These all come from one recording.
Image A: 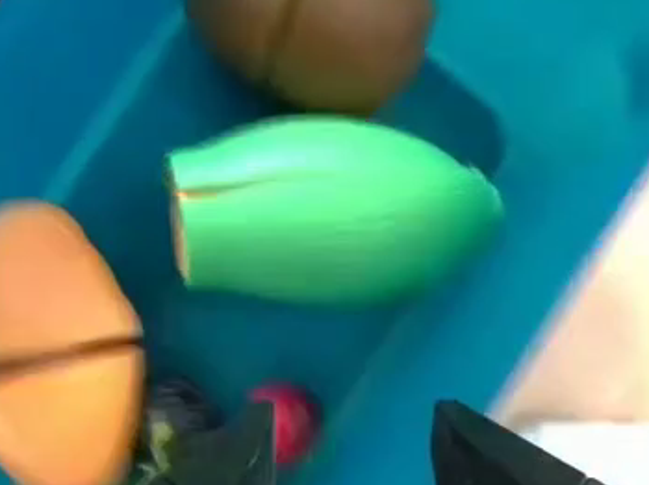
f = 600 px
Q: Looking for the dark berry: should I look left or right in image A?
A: left
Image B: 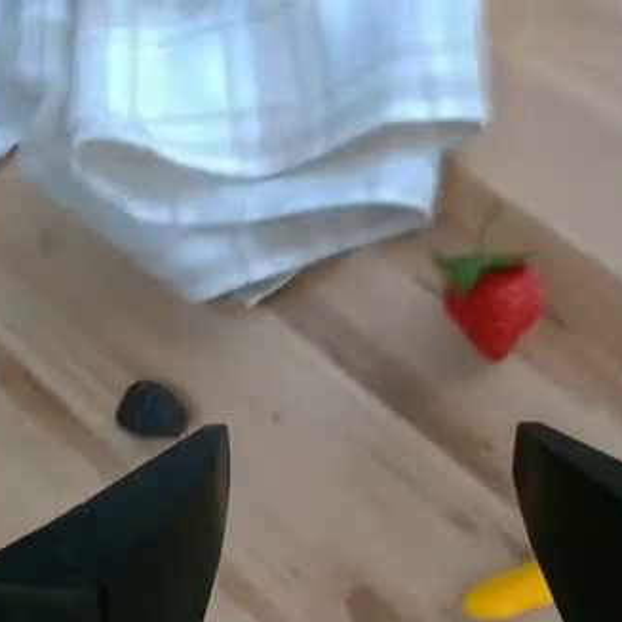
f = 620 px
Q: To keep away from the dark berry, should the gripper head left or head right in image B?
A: right
